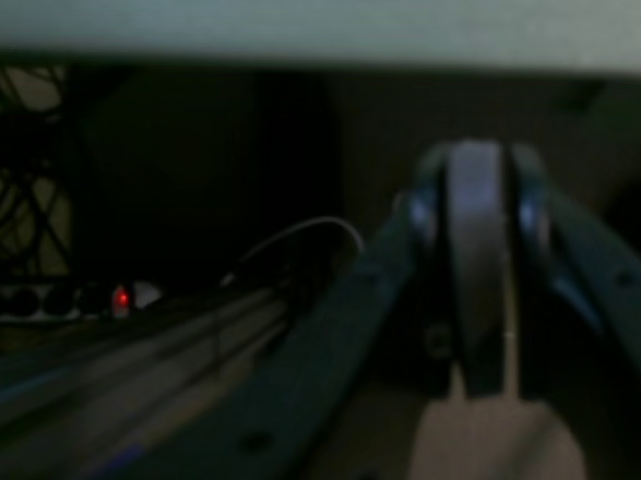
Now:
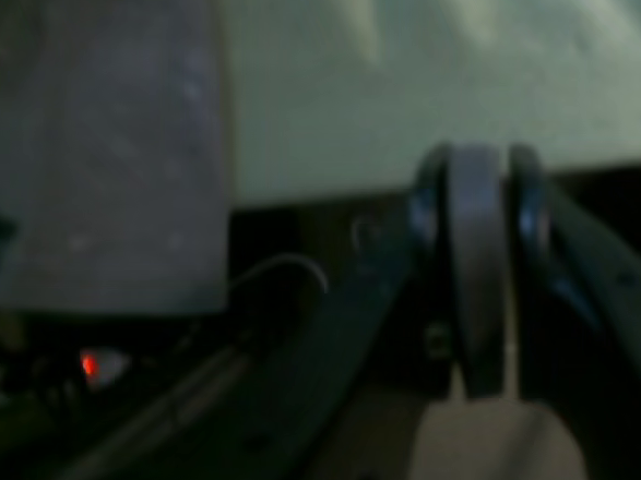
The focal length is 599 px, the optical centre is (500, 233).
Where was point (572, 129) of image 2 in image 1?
out of view
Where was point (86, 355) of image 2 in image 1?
[122, 288]
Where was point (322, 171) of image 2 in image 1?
[443, 43]
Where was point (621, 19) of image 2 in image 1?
out of view
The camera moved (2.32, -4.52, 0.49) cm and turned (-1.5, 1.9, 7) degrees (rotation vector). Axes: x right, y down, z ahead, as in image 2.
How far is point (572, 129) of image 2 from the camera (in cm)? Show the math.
In image 1: out of view, so can't triangulate
Estimated depth ~ 20.5 cm
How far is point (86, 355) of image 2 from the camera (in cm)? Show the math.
In image 1: (122, 288)
Lens distortion: small
Corrected for the turn = (122, 288) rotated by (1.5, -1.9, -7) degrees = (104, 321)
Parallax in y = 321 - 355 = -34 px
Pixels from centre = 321 - 233 = 88 px
Depth = (focal length * move down - pixels from centre * move ahead) / parallax = (599 * (-4.52) - 88 * 0.49) / (-34) = (-2707.48 - 43.12) / (-34) = -2750.6 / (-34) = 80.9 cm
